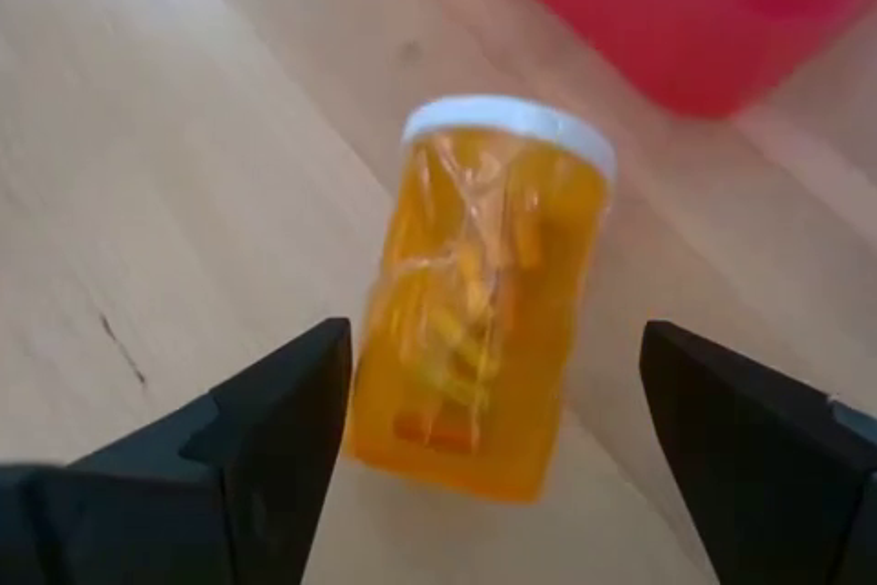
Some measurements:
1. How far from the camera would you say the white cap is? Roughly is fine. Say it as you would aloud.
eleven centimetres
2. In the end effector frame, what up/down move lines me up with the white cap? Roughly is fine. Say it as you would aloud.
up: four centimetres
